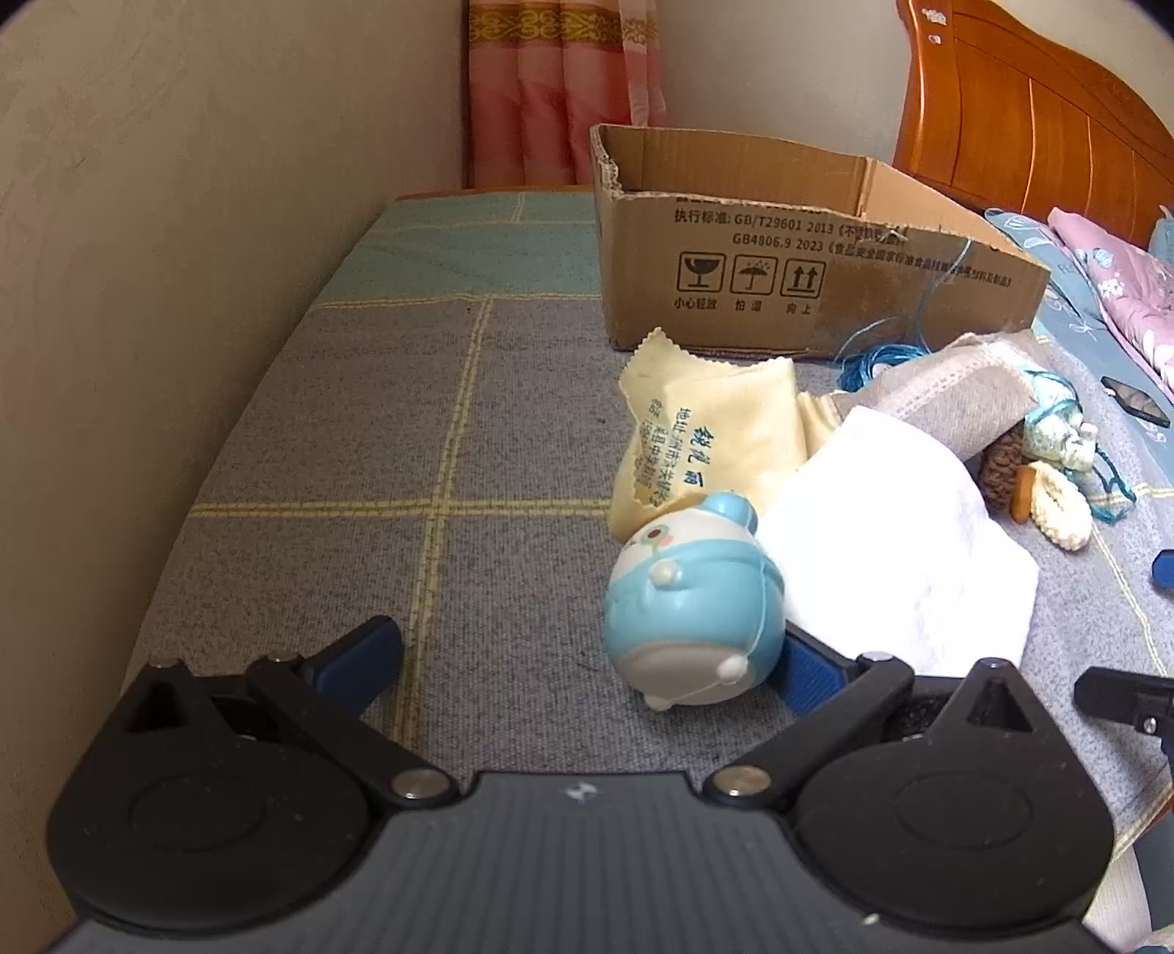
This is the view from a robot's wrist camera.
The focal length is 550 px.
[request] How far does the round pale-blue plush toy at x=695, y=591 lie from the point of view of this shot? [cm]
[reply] Approximately 10.8 cm.
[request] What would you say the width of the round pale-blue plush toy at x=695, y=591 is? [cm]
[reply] Approximately 4.1 cm.
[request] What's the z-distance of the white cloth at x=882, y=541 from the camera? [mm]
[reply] Approximately 153 mm.
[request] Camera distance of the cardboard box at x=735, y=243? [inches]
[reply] Approximately 8.1 in.
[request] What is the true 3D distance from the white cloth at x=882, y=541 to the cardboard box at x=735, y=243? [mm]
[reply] Approximately 134 mm.
